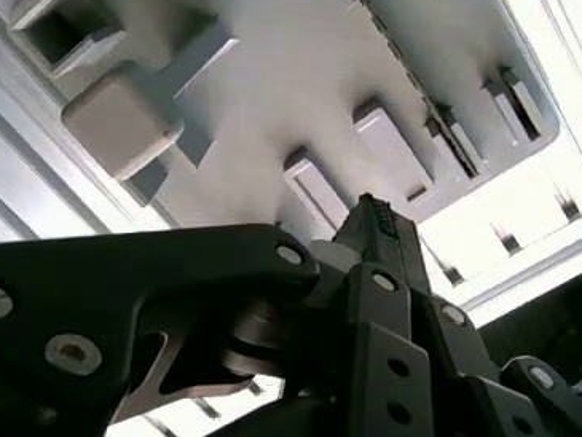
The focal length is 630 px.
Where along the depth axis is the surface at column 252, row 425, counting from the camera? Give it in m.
0.080 meters
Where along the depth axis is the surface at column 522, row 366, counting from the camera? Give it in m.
0.117 meters
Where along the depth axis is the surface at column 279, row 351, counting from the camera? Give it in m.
0.113 meters
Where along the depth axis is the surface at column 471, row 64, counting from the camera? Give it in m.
0.328 meters
